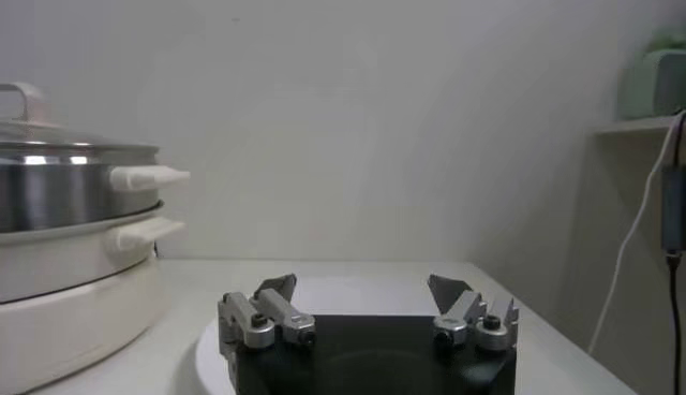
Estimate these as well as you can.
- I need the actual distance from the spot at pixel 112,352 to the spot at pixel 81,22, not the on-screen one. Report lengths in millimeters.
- 604 millimeters
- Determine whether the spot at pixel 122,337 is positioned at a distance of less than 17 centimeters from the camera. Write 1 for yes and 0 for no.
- 0
